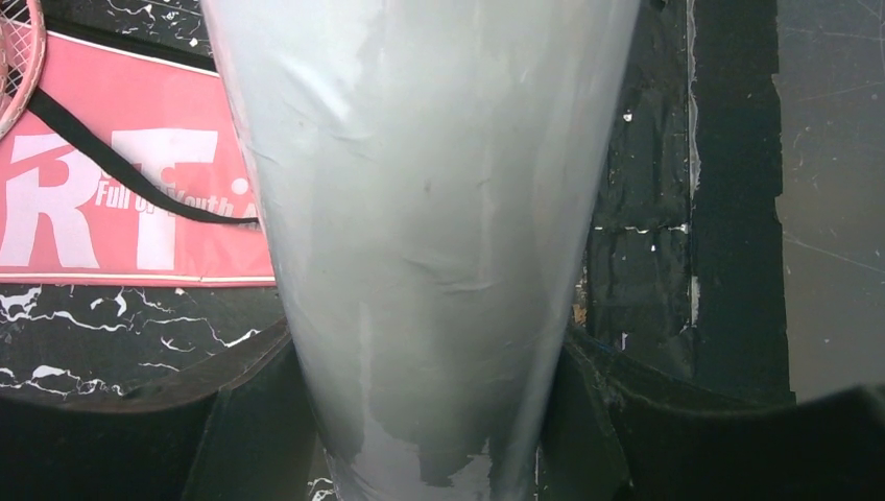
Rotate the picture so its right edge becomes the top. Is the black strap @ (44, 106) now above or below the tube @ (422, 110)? below
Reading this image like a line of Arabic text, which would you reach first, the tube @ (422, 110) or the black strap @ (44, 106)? the tube
